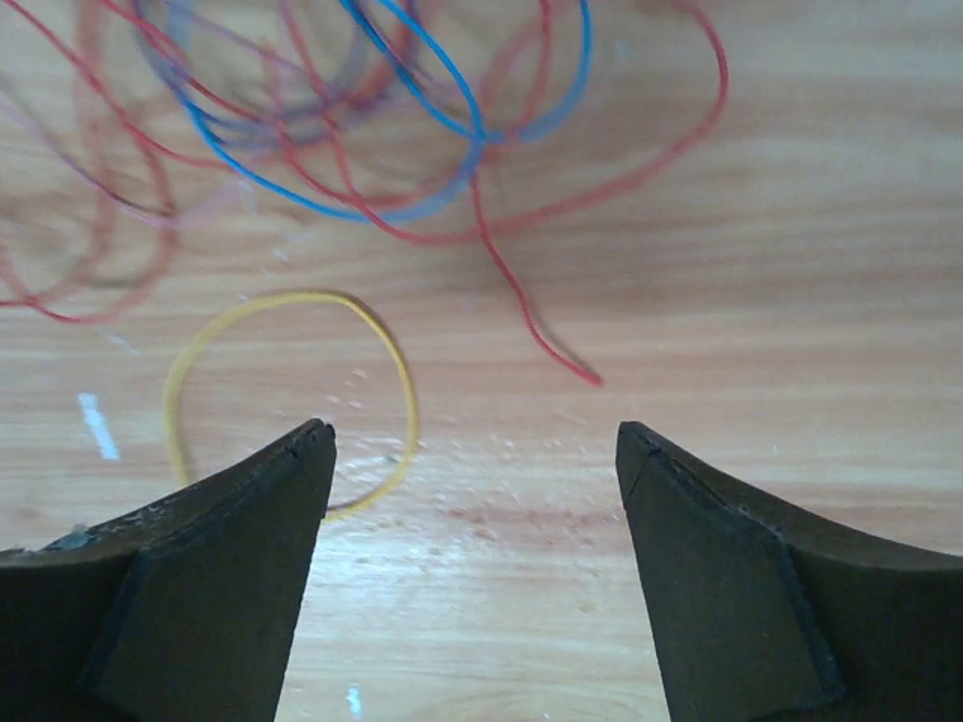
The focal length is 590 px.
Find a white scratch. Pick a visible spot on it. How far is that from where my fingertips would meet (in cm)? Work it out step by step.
Where the fingertips would meet: at (451, 434), depth ≈ 14.9 cm
White scratch: at (95, 420), depth ≈ 21.1 cm
Ahead = object depth − fingertip depth = 21.1 − 14.9 = 6.2 cm
Right of the fingertips ≈ -13.3 cm
Down from the fingertips ≈ 0.4 cm
Distance = √(ahead² + right² + down²) = √(6.2² + (-13.3)² + 0.4²) = 14.7 cm
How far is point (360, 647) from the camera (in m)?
0.22
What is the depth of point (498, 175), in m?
0.18
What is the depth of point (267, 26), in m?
0.18
